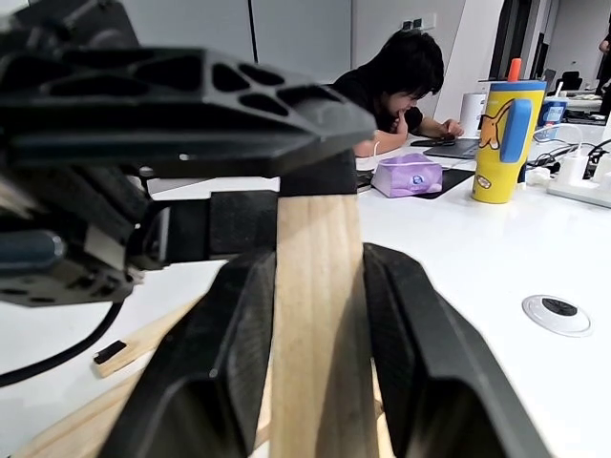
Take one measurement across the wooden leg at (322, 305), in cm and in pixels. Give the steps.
Actual size ~ 2.7 cm
Edge pixels: (275, 305), (366, 305)
Apparent size = 366 - 275 = 91 px
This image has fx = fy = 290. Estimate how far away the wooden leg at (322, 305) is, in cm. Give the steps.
Distance = focal length * actual size / apparent size = 290 * 2.7 / 91 = 8.6 cm
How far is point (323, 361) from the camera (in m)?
0.08
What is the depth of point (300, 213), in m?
0.10
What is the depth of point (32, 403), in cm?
21.5
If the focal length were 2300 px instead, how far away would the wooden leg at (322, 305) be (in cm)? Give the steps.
Distance = focal length * actual size / apparent size = 2300 * 2.7 / 91 = 68.2 cm
